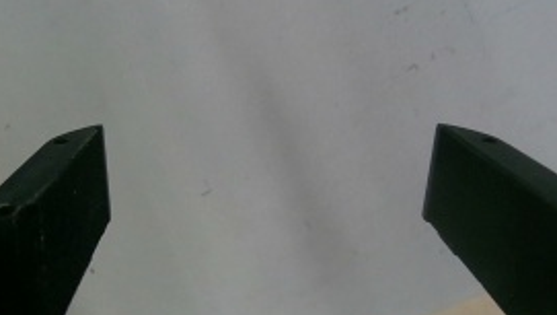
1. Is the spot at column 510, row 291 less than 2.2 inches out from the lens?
No
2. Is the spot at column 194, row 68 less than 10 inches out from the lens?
Yes
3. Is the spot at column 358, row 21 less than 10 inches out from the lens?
Yes
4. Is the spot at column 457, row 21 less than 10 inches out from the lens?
Yes
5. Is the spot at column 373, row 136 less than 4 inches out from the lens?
No
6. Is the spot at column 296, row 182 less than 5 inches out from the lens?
No
